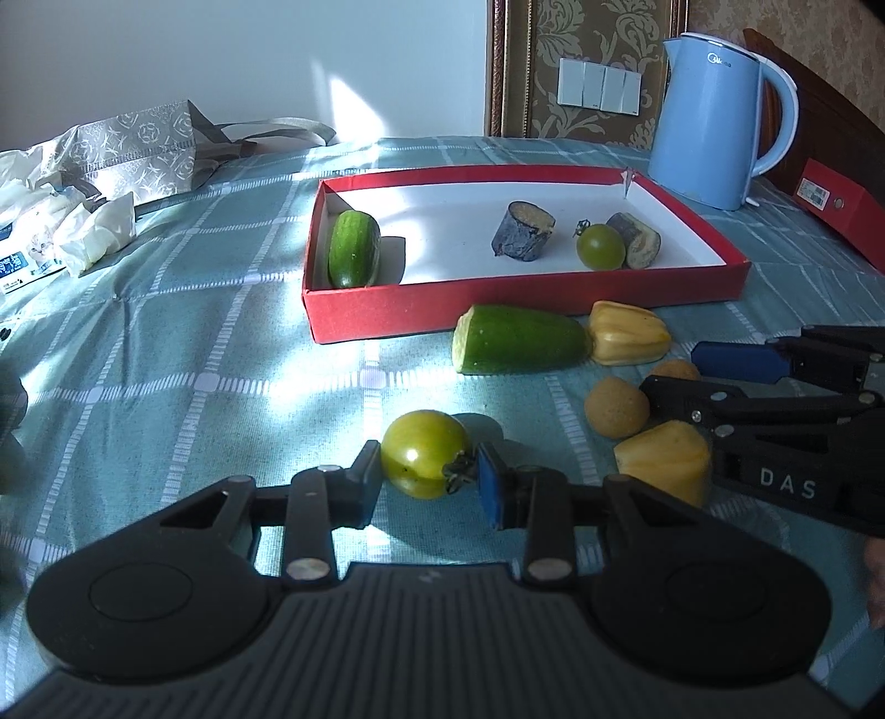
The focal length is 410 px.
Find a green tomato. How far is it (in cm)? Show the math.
Location: (422, 440)
Edge pixels: (400, 490), (442, 412)
Apparent span = √((442 − 400)² + (490 − 412)²) = 89 px
Actual span ≈ 3.1 cm
Depth = focal length × actual span / apparent span = 410 × 3.1 / 89 = 14.3 cm
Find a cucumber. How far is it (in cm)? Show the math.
Location: (496, 338)
Edge pixels: (521, 308), (521, 373)
Apparent span = 373 − 308 = 65 px
Actual span ≈ 3.1 cm
Depth = focal length × actual span / apparent span = 410 × 3.1 / 65 = 19.6 cm
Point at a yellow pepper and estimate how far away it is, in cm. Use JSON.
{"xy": [625, 333], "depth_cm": 19.7}
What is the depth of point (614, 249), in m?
0.256
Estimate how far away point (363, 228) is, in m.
0.254
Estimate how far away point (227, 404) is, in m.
0.187
